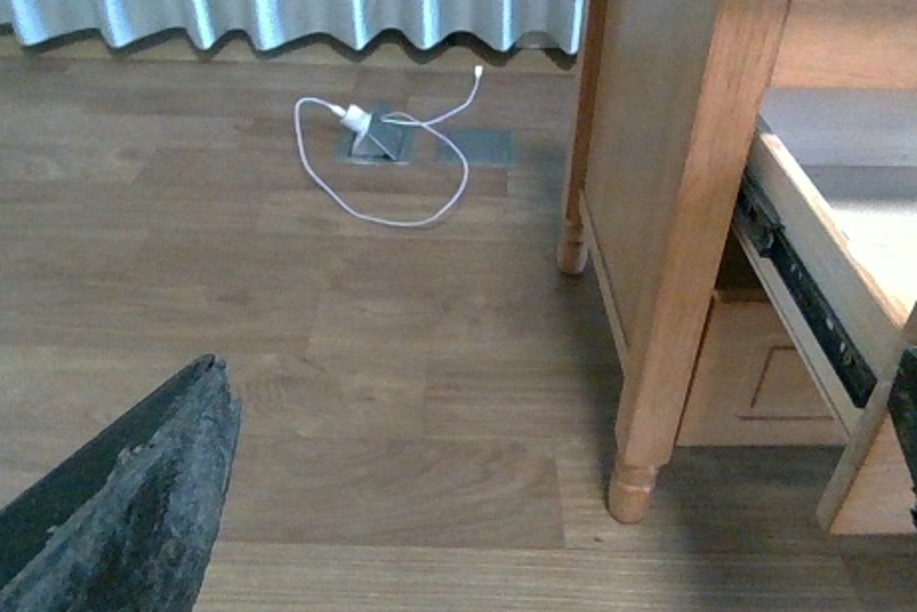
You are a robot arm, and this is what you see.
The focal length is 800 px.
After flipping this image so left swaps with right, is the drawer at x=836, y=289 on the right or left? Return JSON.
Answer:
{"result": "left"}
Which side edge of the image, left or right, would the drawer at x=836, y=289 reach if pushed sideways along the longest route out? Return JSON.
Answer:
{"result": "left"}
